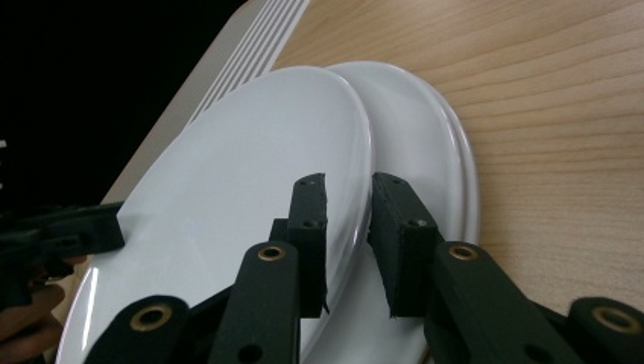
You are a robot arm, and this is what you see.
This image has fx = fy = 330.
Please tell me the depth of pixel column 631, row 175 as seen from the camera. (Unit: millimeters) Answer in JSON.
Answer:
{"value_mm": 88}
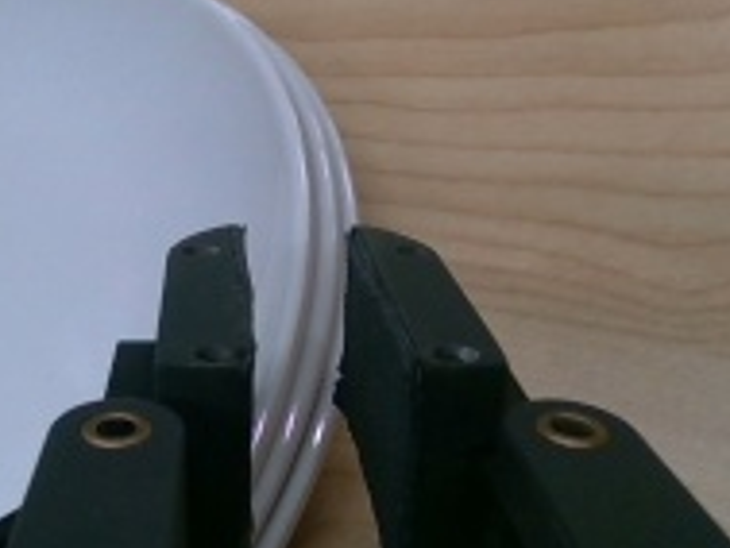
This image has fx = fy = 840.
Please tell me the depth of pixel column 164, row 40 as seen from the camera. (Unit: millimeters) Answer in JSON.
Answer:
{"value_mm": 174}
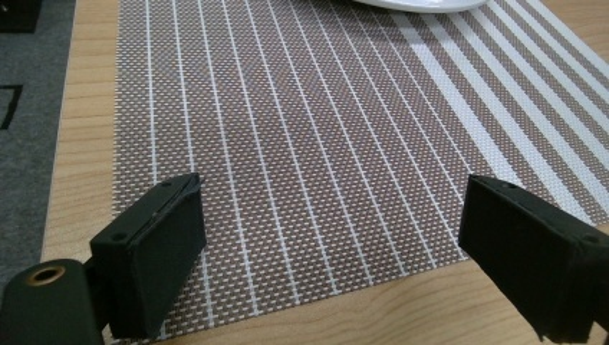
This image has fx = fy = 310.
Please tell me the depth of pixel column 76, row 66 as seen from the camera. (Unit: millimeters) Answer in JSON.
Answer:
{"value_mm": 129}
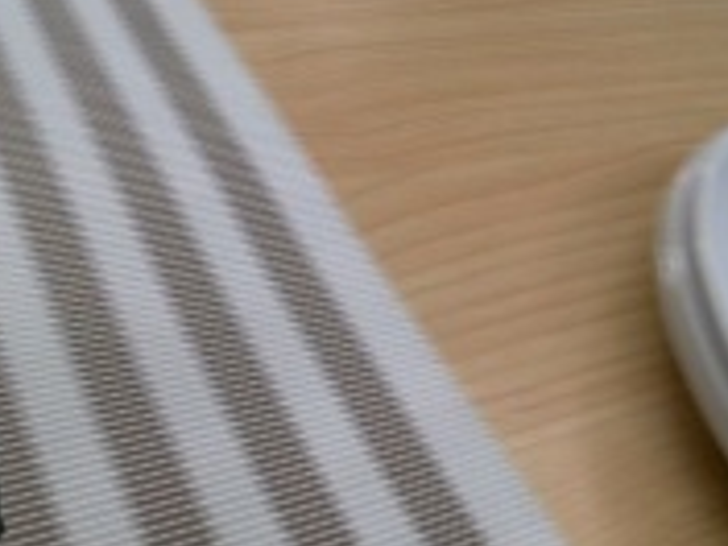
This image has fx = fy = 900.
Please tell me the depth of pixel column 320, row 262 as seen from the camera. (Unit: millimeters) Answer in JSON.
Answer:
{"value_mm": 192}
